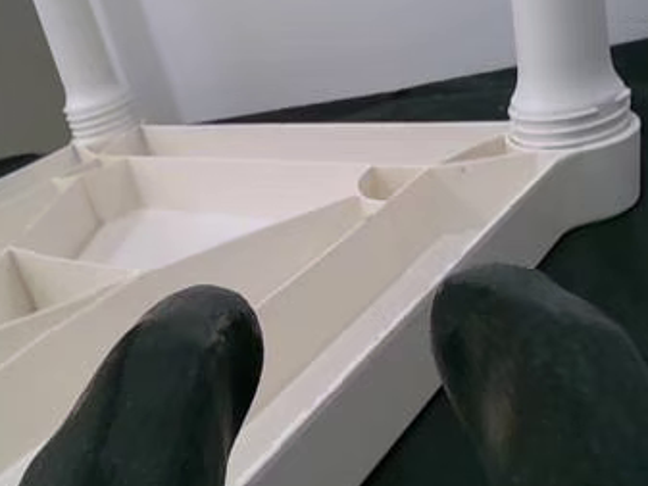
The picture puts point [435, 204] at a depth of 12.2 in.
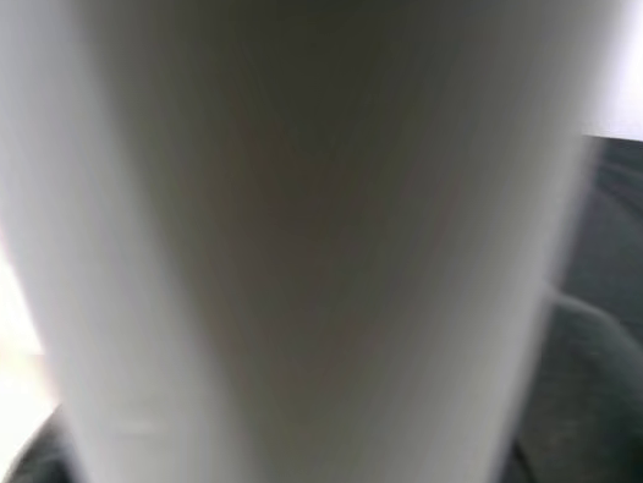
The picture puts point [142, 350] at a depth of 3.6 in.
